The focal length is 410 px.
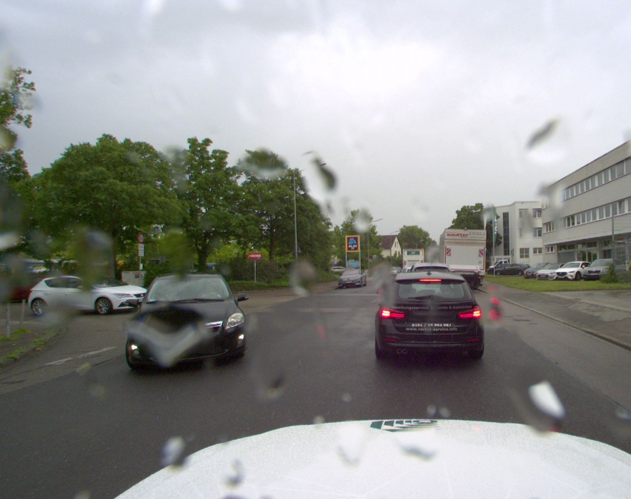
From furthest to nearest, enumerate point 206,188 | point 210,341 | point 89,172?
point 206,188, point 89,172, point 210,341

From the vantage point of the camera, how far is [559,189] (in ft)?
165

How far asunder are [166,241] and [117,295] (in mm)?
32199

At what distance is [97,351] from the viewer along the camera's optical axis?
907 cm

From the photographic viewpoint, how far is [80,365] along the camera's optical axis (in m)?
7.79

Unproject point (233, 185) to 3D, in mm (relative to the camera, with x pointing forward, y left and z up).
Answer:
(28286, 4957, 4032)

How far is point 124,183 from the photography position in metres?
22.1

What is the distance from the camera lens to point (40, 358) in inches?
339

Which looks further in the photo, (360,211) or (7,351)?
(360,211)

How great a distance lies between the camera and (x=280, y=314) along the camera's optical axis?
1387 cm

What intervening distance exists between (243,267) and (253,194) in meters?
5.63

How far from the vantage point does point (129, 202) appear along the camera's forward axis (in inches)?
906

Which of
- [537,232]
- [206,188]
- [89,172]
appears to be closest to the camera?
[89,172]

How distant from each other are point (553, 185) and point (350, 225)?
34114 millimetres

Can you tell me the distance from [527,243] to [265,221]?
5844cm

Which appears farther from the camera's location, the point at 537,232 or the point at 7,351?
the point at 537,232

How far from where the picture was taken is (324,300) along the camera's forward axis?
18.7m

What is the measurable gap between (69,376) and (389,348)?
4785 millimetres

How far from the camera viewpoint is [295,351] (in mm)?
7584

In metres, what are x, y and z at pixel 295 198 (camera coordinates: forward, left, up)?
(30.78, 1.14, 3.66)

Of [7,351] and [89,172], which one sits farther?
[89,172]

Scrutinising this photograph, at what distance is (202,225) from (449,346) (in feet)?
76.2

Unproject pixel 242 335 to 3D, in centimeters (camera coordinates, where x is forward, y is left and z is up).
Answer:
(732, 116, -145)
